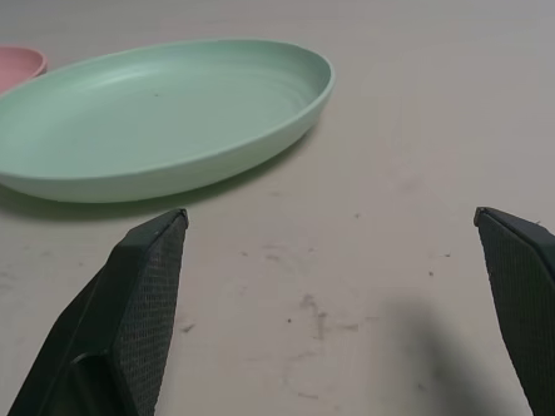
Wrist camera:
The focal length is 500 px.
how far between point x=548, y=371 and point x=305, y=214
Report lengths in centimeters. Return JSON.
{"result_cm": 12.7}
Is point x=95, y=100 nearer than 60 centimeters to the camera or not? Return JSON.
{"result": true}
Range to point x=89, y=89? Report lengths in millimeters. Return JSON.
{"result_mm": 333}
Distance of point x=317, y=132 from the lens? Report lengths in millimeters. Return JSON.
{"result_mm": 266}
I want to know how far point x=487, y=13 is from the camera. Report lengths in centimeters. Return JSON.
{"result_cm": 41.9}
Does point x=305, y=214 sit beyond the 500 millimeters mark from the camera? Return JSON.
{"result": false}
